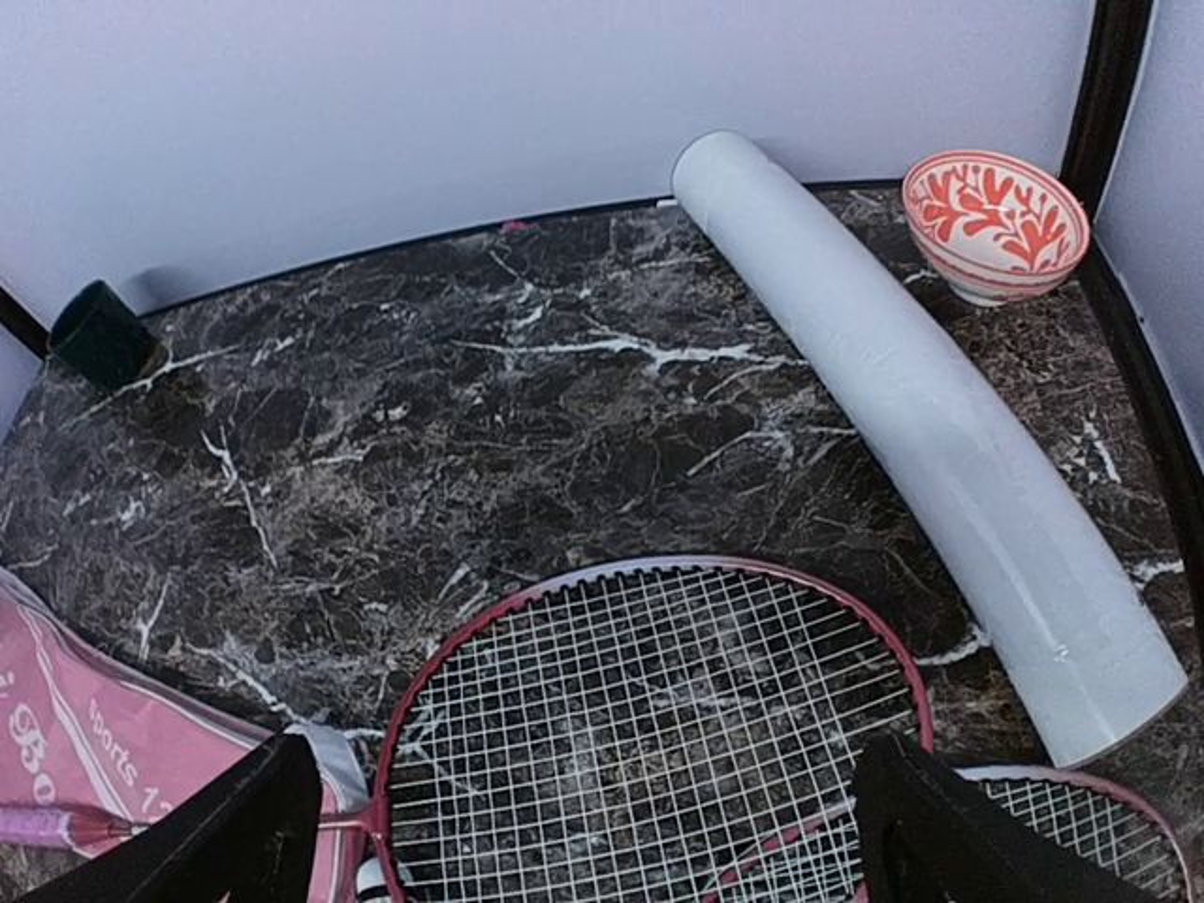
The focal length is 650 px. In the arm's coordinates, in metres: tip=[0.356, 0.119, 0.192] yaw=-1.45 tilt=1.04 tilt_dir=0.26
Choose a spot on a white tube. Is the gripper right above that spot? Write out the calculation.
White tube: pixel (1088, 659)
Going straight down, the gripper lands at: (691, 805)
Error right in the picture ≈ 0.158 m
Error up in the picture ≈ 0.026 m
Picture right, in the arm's axes = (cos(yaw), sin(yaw)) = (cos(-1.45), sin(-1.45)) = (0.121, -0.993)
Picture up, in the arm's axes = (-sin(yaw), cos(yaw)) = (0.993, 0.121)
Move = error right × picture right + error up × picture up = 0.158 × (0.121, -0.993) + 0.026 × (0.993, 0.121) = (0.045, -0.154) m
Goal = tip + move = (0.356, 0.119) + (0.045, -0.154) = (0.401, -0.035) m
Length of the move = √(0.045² + (-0.154)²) = 0.160 m
Lined up (within 0.02 m)? 0.160 ≥ 0.02, so no
